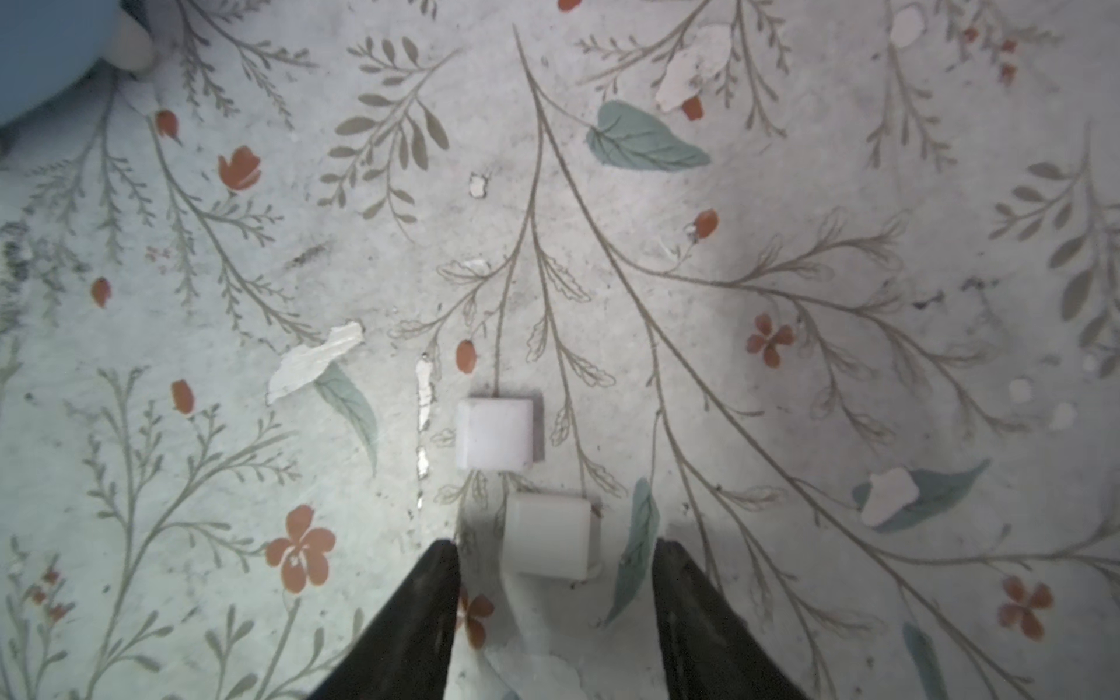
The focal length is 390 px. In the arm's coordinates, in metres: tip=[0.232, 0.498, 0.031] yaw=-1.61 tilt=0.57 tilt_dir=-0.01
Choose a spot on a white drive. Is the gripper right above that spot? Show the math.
White drive: at (549, 533)
Spot straight below the gripper: (558, 558)
Error right in the picture ~ -0.002 m
Error up in the picture ~ 0.006 m
Picture right, in the arm's axes = (cos(yaw), sin(yaw)) = (cos(-1.61), sin(-1.61)) = (-0.039, -0.999)
Picture up, in the arm's axes = (-sin(yaw), cos(yaw)) = (0.999, -0.039)
Move = error right * picture right + error up * picture up = -0.002 * (-0.039, -0.999) + 0.006 * (0.999, -0.039) = (0.006, 0.002) m
New position = tip + move = (0.232, 0.498) + (0.006, 0.002) = (0.238, 0.500) m
Length of the move = sqrt(0.006**2 + 0.002**2) = 0.006 m
Lined up (within 0.02 m)? 0.006 < 0.02, so yes
